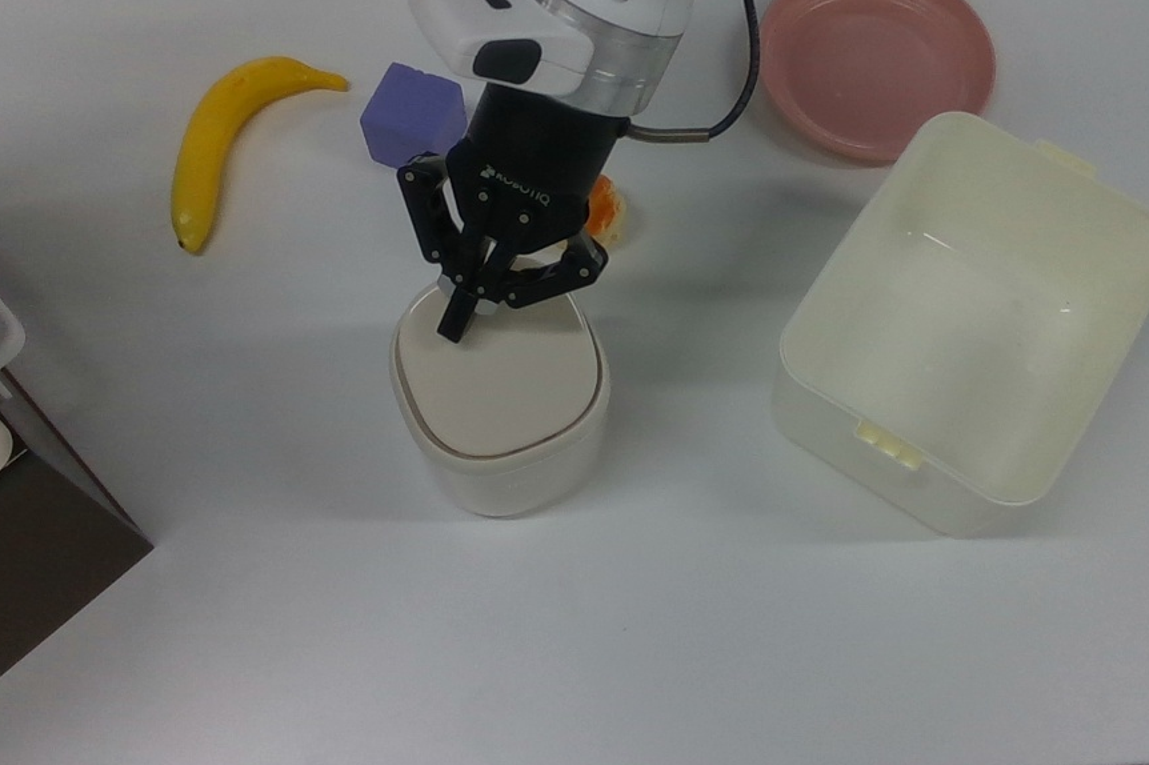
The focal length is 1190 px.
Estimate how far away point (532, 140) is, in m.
0.601
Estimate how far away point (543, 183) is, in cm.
61.4
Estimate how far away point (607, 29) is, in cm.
56.0
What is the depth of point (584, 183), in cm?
62.8
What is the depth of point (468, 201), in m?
0.647
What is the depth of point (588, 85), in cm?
57.7
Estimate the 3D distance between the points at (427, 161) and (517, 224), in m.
0.064
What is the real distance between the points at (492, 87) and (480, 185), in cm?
5.8
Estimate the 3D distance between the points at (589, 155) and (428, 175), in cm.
10.4
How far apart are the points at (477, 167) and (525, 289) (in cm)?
7.5
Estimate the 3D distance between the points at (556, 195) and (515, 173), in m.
0.025
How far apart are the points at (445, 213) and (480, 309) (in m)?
0.059
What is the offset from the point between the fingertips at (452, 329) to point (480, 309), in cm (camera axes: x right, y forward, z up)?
1.9, -2.0, 1.2
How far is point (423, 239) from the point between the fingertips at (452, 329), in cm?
6.6
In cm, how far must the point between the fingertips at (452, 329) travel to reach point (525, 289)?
6.6
